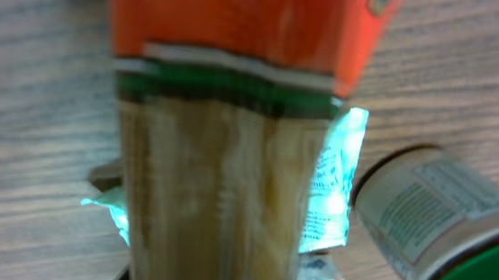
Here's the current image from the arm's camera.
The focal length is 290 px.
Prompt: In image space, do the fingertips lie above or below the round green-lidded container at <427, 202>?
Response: Below

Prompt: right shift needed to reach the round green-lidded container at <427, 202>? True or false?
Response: True

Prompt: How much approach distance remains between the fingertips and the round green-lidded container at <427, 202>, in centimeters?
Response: 4.6 centimetres

